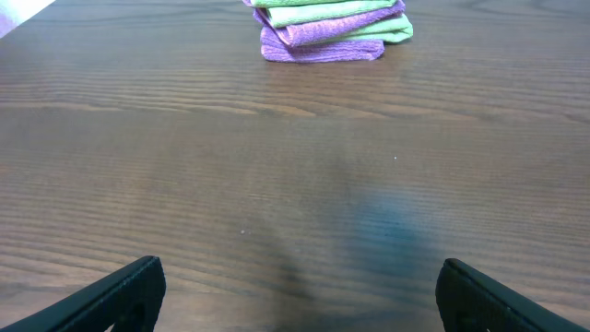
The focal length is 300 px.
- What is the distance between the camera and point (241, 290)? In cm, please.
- 20.5 cm
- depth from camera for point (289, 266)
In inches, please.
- 8.4 in
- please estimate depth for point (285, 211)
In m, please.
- 0.241 m
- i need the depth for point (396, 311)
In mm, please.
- 189 mm
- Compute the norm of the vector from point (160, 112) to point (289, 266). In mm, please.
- 231 mm
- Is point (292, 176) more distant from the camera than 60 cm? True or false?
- false
